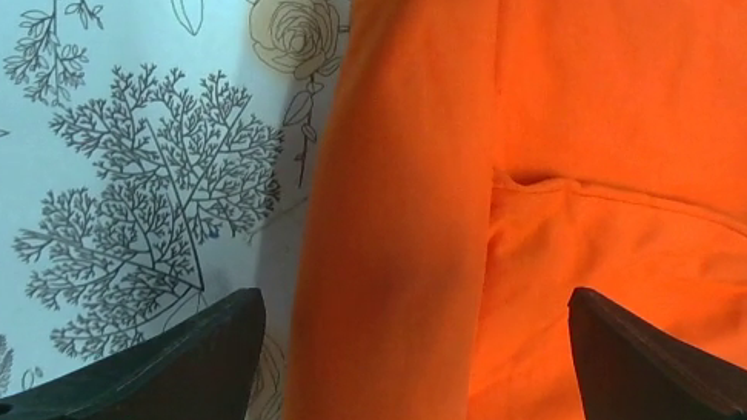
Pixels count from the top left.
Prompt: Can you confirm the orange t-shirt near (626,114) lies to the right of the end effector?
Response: yep

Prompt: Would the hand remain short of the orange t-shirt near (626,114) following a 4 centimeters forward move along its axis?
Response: yep

